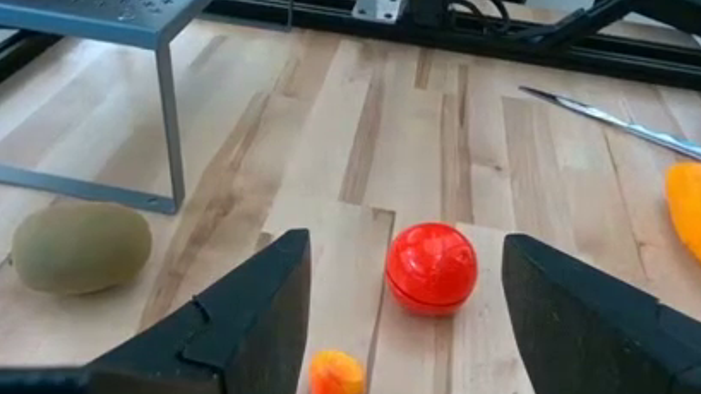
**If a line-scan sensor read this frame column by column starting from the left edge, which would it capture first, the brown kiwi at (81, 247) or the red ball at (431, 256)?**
the brown kiwi

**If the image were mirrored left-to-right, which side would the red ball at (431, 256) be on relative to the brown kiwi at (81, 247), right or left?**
left

